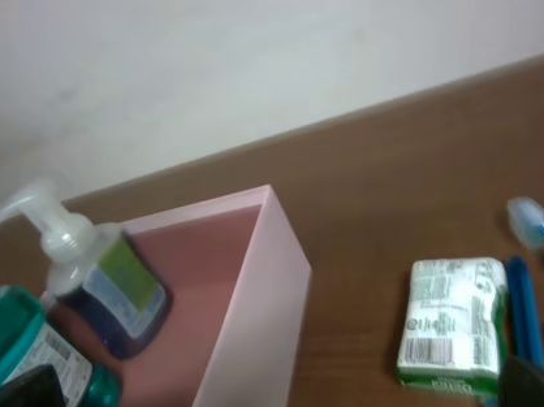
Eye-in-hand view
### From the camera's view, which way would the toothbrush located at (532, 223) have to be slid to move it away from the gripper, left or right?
Right

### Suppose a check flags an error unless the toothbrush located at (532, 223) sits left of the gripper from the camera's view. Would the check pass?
No

